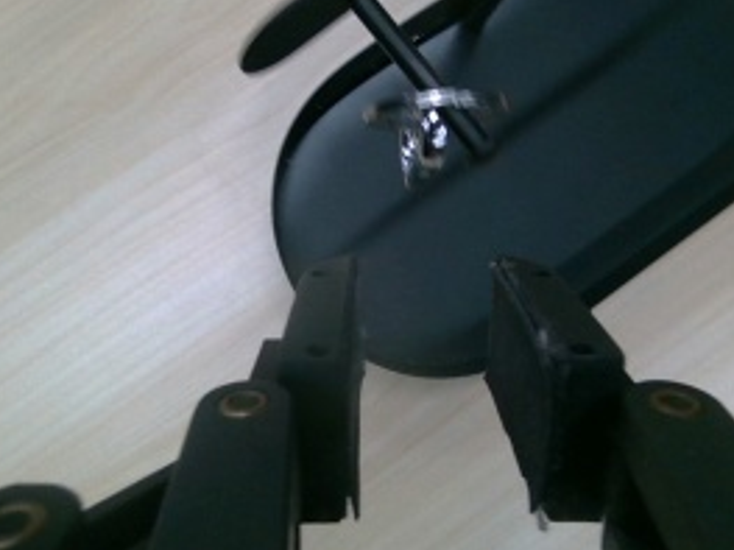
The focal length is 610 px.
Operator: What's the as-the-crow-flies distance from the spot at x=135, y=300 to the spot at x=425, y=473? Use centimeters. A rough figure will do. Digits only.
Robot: 16
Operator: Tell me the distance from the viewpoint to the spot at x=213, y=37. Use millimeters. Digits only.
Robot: 292
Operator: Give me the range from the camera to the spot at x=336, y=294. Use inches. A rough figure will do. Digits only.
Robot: 4
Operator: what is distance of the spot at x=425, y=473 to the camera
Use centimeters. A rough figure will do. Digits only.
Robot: 29
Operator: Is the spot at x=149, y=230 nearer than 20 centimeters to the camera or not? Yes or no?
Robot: No
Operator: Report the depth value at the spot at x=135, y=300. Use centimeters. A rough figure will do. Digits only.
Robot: 29
